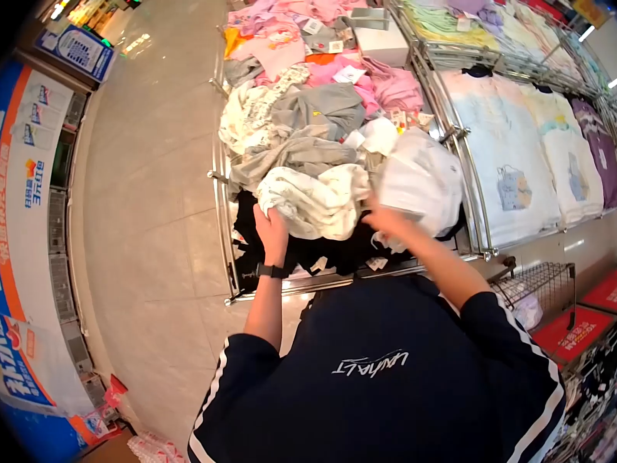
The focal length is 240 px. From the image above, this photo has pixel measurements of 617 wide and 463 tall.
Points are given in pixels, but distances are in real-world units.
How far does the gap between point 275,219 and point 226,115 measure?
0.470 metres

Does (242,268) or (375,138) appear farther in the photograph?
(242,268)

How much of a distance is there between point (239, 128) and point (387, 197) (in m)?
0.522

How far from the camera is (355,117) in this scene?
23.32 inches

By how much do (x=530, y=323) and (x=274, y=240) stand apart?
1.288 m

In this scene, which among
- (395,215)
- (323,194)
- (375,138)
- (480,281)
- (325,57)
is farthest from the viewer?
(325,57)

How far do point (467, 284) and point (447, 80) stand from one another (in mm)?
791

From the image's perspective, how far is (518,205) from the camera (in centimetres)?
60.0

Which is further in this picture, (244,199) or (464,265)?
(244,199)

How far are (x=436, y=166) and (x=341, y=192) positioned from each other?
24.5 cm

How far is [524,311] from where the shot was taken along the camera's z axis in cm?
77.7

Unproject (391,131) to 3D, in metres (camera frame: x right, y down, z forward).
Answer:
(0.243, -0.301, 0.635)

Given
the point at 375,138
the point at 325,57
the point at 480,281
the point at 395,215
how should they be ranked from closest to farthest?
1. the point at 480,281
2. the point at 395,215
3. the point at 375,138
4. the point at 325,57

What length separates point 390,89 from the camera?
646 mm

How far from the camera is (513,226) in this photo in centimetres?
61.0

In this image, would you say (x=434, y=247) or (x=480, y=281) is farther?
(x=434, y=247)

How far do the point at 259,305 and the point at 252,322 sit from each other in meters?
0.039

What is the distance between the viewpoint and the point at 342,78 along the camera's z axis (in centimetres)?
63.9

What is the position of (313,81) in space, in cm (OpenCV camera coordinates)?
(0.9, -46.5, 63.0)

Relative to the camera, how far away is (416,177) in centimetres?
41.5

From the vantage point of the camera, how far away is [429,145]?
1.612ft

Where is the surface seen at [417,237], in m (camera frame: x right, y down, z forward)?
(0.222, 0.012, 0.448)

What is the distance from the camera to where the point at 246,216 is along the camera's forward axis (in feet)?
2.383
